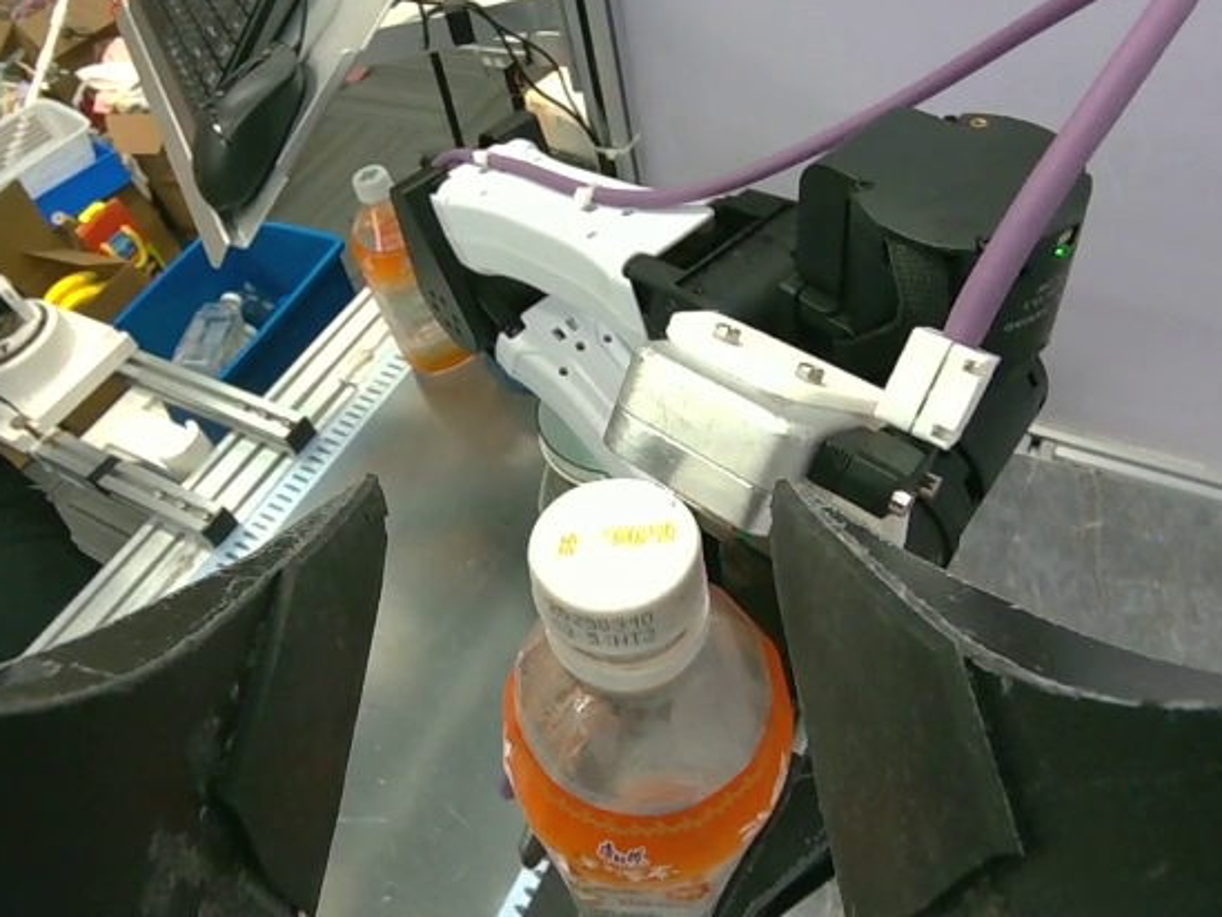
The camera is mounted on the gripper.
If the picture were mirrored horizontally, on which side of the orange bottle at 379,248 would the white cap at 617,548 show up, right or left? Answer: left
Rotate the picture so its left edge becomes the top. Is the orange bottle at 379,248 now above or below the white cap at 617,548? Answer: above
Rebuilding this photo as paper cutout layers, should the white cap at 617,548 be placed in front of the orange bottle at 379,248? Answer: yes
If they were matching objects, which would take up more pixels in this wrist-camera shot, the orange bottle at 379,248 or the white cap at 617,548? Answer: the white cap
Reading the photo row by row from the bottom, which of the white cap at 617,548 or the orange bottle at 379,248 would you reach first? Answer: the white cap
